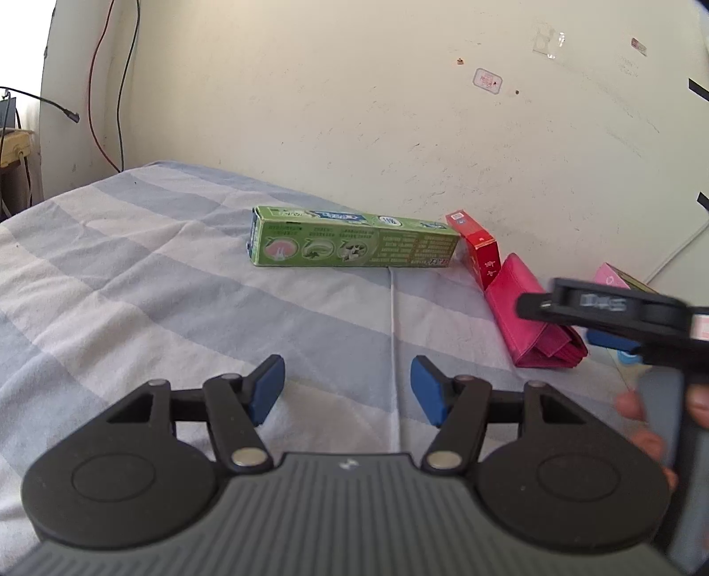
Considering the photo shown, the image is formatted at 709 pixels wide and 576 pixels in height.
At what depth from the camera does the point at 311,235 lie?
0.826ft

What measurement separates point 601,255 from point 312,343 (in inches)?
17.54

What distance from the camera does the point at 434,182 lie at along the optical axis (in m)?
0.392

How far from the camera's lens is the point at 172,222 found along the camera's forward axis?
27.1 centimetres

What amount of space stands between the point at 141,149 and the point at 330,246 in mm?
414

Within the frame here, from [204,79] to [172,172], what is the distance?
0.469 feet

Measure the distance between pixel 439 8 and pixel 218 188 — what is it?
347 millimetres

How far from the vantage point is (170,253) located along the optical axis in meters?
0.230

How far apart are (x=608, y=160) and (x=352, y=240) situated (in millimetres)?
372

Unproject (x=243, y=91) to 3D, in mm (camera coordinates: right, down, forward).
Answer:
(-138, -260, 373)

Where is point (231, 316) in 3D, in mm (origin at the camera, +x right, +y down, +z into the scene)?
(-71, 18, 193)

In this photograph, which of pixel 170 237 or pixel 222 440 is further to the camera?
pixel 170 237

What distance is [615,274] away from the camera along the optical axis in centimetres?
30.6

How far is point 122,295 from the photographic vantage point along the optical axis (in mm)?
178

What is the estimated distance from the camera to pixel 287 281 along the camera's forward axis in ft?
0.787

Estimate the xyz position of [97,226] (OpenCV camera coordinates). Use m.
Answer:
(-0.223, -0.053, 0.232)

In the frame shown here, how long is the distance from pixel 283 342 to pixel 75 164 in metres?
0.515

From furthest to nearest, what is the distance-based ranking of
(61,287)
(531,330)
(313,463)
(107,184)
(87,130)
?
(87,130) → (107,184) → (531,330) → (61,287) → (313,463)

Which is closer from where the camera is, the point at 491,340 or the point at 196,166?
the point at 491,340

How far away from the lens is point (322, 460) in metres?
0.061

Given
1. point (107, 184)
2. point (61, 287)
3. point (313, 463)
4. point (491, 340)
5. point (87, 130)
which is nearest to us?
point (313, 463)

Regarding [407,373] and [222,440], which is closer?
[222,440]

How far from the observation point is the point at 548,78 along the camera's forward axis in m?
0.288
